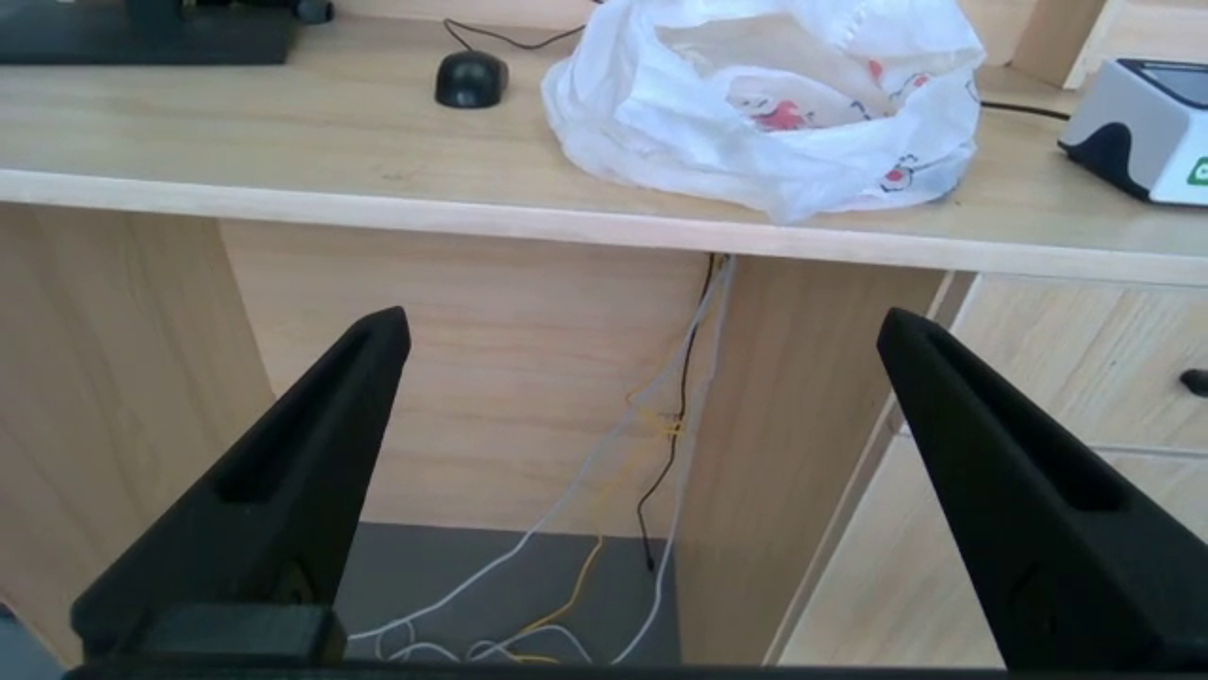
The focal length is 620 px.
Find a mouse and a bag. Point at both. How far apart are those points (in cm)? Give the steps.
Mouse: at (472, 76), depth ≈ 46.5 cm
Bag: at (786, 106), depth ≈ 49.0 cm
Offset in the image plane ≈ 24.6 cm
Depth offset = 49.0 − 46.5 = 2.5 cm
Total distance = √(offset in the image plane² + depth offset²) = √(24.6² + 2.5²) = 24.7 cm
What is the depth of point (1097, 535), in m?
0.077
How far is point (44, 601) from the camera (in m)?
0.668
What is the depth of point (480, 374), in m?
1.014
